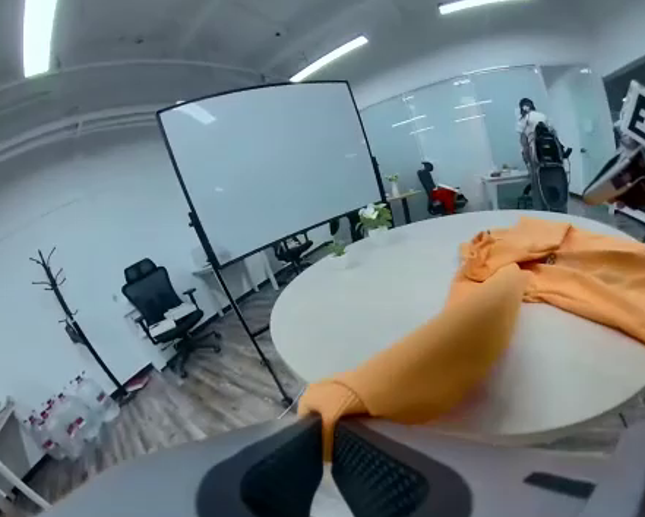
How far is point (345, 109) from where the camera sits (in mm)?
1409

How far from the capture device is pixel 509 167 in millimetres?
2500

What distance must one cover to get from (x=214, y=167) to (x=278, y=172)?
1.137 feet

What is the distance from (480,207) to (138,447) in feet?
16.984

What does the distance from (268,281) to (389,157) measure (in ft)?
10.172

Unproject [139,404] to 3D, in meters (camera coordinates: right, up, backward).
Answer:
(-1.784, -1.302, -1.434)

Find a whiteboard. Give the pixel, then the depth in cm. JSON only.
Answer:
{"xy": [271, 170], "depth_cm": 121.9}

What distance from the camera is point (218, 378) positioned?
60.64 inches

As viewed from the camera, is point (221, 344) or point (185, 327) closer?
point (185, 327)

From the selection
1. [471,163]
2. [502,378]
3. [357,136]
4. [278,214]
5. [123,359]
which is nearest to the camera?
[502,378]

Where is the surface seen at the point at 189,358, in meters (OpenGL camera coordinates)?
(-1.486, -1.040, -2.038)

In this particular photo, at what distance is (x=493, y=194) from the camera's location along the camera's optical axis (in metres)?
2.364

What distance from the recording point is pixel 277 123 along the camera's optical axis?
1.208 m

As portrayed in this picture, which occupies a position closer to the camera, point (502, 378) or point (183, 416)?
point (502, 378)

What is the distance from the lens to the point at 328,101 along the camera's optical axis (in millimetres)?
1345

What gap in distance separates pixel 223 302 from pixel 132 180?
200.3cm

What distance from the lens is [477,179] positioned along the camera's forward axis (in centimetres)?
321.5

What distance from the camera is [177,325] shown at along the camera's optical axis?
5.798 feet
